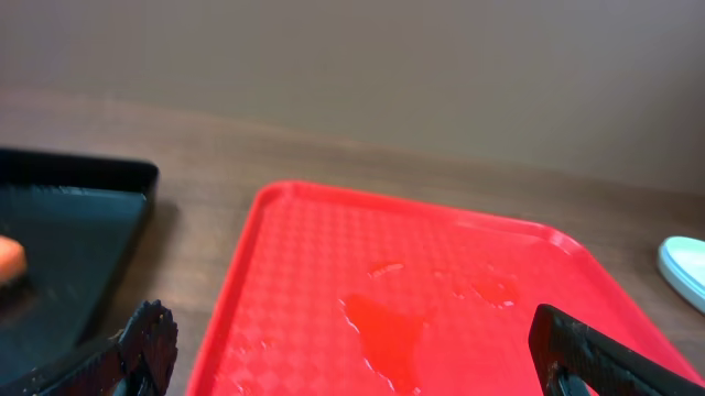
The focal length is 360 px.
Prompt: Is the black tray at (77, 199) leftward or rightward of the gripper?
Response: left

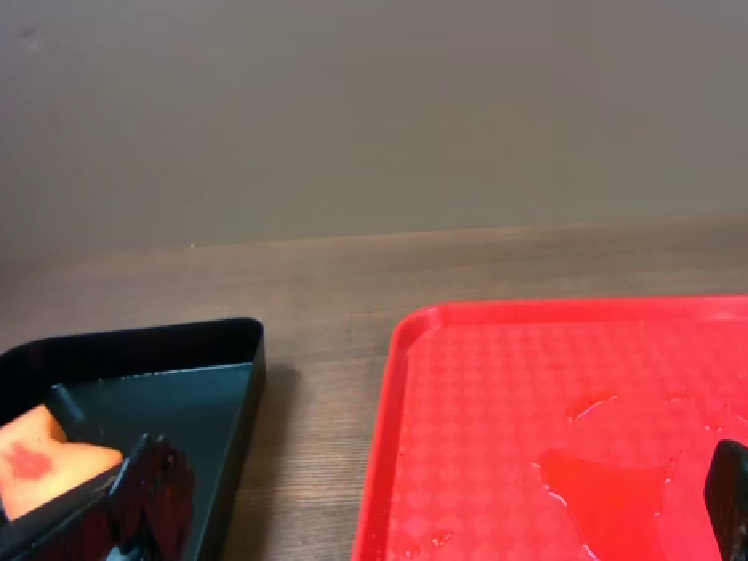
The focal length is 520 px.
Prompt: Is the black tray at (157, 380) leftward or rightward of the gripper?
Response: left

